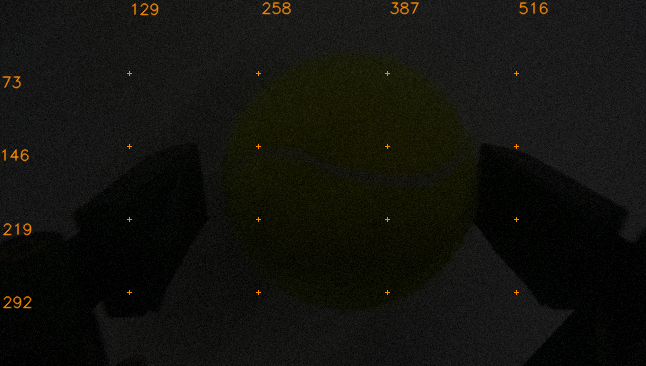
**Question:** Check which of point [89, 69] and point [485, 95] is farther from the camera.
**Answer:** point [485, 95]

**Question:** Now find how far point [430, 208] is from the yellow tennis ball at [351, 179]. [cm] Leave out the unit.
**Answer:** 2.0

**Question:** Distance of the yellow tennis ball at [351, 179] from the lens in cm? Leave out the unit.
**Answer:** 7.4

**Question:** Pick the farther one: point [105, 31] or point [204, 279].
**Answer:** point [204, 279]

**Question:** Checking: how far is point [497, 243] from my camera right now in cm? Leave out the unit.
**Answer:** 9.0

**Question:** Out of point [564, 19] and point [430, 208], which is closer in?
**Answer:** point [430, 208]

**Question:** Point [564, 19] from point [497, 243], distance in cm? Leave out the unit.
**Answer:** 10.5

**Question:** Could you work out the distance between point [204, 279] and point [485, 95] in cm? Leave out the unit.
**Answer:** 13.2

